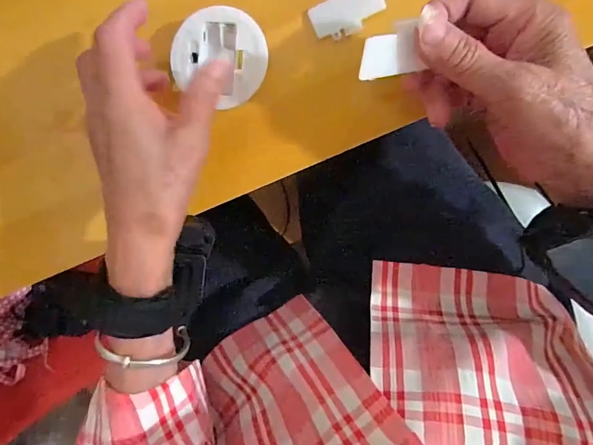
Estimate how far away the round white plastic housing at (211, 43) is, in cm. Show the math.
Endpoints: (218, 5), (219, 110)
Actual span ≈ 7.4 cm
Span in pixels = sqrt((219 - 218)^2 + (110 - 5)^2) = 105 px
Focal length ≈ 390 px
Depth = focal length * actual span / span in pixels = 390 * 7.4 / 105 = 27.5 cm
